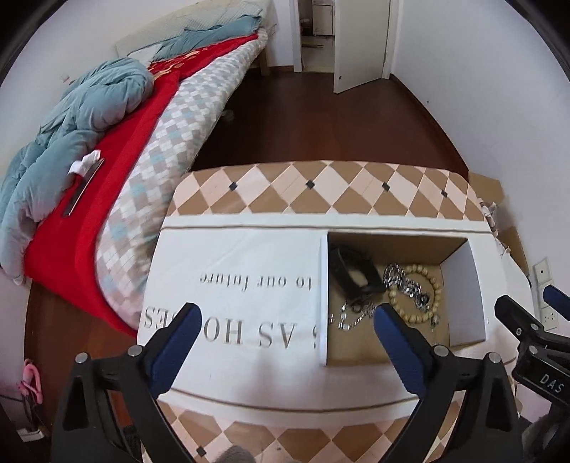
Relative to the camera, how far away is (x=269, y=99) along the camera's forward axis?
4.386 ft

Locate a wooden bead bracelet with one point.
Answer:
(433, 285)

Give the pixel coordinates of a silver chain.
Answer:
(410,285)

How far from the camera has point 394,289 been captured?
0.236 meters

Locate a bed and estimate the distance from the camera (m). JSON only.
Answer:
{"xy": [125, 142], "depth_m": 0.368}

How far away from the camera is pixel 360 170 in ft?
1.095

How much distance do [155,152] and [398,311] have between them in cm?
52.6

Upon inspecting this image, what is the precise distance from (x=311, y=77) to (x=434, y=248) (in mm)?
2005

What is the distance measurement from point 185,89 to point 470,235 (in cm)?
83.5

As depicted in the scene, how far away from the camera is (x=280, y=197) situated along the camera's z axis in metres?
0.317

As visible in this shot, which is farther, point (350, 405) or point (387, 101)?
point (387, 101)

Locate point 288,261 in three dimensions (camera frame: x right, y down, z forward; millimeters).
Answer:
(2, 25, 269)

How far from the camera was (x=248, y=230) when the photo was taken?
0.294 meters

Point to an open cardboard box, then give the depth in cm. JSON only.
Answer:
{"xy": [467, 285], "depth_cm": 18.4}

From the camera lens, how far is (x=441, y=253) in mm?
222

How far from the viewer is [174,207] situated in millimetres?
325

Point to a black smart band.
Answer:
(353, 271)

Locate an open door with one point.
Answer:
(360, 43)

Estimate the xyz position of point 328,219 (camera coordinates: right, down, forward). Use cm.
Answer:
(5.8, -3.0, 29.4)

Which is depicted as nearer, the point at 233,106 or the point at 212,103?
the point at 212,103

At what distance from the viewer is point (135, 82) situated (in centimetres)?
39.0

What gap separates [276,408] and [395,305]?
0.593 ft

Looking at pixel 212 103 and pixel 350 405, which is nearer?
pixel 350 405
